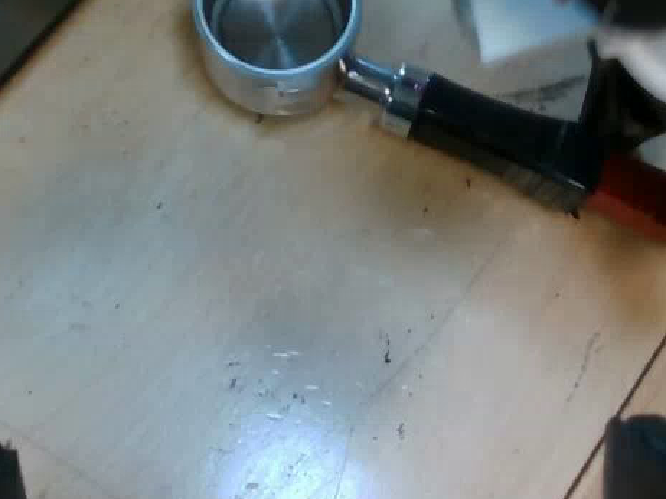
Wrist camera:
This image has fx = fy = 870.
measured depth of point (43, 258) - 31.0 centimeters
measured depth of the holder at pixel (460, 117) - 31.8 centimeters
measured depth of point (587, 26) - 20.0 centimeters
